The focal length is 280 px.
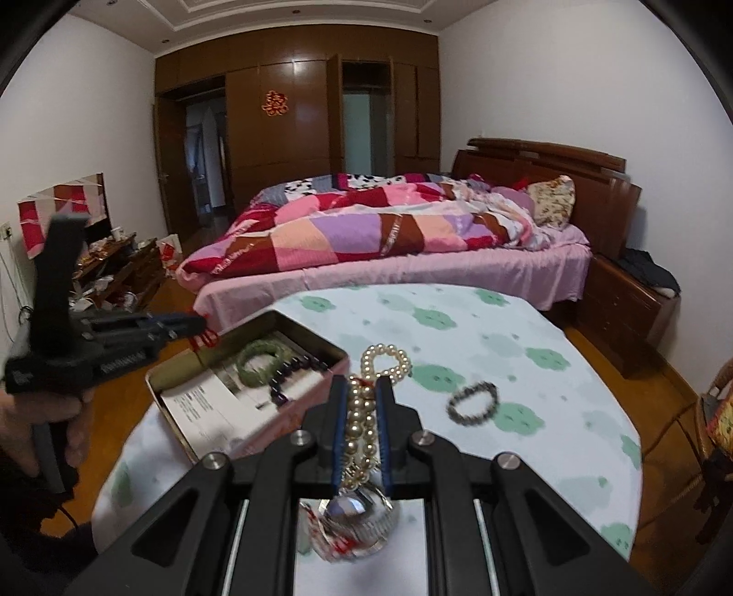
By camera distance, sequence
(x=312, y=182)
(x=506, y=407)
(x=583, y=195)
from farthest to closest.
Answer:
(x=312, y=182), (x=583, y=195), (x=506, y=407)

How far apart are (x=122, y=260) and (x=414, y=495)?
2270 millimetres

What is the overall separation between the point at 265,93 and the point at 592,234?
336.1 centimetres

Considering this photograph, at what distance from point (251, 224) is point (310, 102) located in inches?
92.79

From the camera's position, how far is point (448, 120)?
9.032 feet

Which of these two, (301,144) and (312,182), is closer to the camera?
(312,182)

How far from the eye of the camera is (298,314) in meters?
0.436

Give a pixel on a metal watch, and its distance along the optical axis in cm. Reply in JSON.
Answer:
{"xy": [362, 518], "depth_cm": 17.0}

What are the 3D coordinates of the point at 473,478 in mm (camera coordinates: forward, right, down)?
(65, 33, 47)

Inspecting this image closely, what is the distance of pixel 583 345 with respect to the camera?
1.182 meters

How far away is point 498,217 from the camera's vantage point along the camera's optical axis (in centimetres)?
121.1

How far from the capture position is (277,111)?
8.199 feet

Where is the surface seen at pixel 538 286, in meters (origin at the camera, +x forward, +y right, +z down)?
(1.122, 0.850, -0.126)

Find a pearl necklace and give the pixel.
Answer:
(385, 365)

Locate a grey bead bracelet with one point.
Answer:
[472, 404]

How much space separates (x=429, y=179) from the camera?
84.82 inches

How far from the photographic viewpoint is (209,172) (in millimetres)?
3824

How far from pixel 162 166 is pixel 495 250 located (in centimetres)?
345.2

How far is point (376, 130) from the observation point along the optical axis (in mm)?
3288
